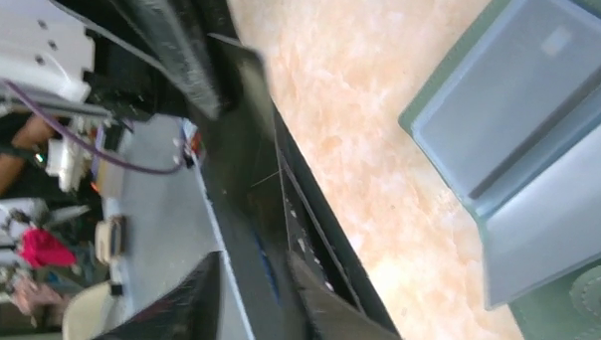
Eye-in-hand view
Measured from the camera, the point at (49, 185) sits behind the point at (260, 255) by 104.6 cm.
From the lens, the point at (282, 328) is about 35.5 cm away.
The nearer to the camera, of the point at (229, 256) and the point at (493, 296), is the point at (493, 296).
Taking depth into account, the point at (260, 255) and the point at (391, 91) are 19.2 cm apart.
